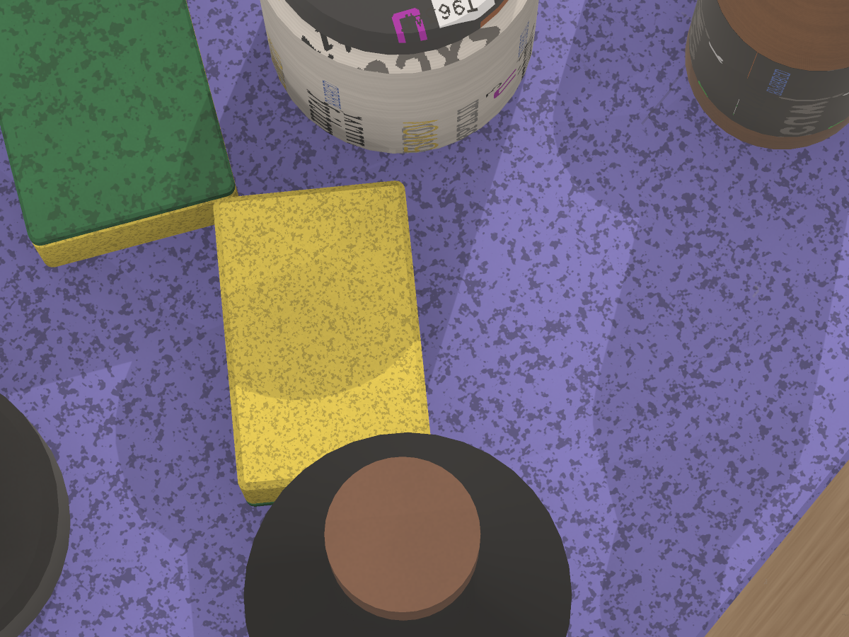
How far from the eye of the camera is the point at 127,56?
0.84 m

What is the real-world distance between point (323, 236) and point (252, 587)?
0.635 ft

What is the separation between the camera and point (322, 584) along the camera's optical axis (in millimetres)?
615

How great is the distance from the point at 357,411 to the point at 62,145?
11.8 centimetres

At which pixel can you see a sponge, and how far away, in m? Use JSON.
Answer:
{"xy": [317, 326], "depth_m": 0.824}

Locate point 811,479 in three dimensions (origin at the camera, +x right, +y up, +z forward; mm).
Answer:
(116, -48, 854)

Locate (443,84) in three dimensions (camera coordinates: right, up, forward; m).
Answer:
(0.005, 0.066, 0.801)

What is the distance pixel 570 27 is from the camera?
0.88 metres

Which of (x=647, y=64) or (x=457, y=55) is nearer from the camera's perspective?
(x=457, y=55)

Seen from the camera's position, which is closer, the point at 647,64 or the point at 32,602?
the point at 32,602

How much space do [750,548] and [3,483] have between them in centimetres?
22.1

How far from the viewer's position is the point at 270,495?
0.83 metres

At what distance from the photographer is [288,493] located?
2.168ft

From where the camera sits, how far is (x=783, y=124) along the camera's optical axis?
845mm

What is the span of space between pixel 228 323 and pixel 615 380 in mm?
120

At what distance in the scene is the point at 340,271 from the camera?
82.8 cm

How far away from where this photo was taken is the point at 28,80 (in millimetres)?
841
